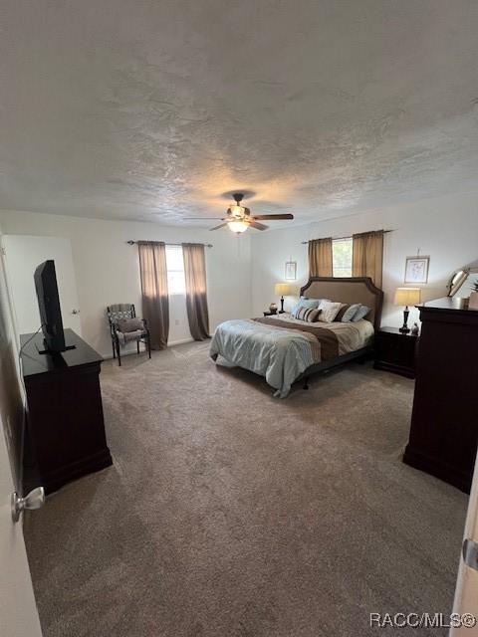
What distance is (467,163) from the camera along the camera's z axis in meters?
2.59

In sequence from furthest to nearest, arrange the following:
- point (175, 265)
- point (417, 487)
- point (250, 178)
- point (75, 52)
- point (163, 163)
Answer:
point (175, 265), point (250, 178), point (163, 163), point (417, 487), point (75, 52)

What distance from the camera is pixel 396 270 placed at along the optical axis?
428 cm

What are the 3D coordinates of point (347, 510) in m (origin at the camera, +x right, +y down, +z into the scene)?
(0.70, 1.24, 1.75)

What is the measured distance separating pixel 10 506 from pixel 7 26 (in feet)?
5.54

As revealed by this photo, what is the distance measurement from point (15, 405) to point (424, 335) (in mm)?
3482

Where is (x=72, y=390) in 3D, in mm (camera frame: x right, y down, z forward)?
(-1256, 544, 2047)

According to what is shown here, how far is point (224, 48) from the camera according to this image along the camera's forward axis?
1.19 metres

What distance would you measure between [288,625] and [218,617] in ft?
1.02

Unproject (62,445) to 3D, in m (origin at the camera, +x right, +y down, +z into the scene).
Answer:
(-1.32, 0.95, 2.03)

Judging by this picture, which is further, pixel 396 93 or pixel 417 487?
pixel 417 487

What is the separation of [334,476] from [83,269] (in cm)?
471

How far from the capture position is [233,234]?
21.3ft

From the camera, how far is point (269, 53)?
1.23m

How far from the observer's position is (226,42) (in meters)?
1.16

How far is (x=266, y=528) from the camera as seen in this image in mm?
1644

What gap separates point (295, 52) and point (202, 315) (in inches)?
200

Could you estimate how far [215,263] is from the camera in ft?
20.6

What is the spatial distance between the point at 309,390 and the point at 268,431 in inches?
42.5

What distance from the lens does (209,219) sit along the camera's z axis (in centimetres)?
454

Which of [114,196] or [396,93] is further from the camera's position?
[114,196]

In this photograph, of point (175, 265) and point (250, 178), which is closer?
point (250, 178)

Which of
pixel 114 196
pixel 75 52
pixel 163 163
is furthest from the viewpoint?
pixel 114 196
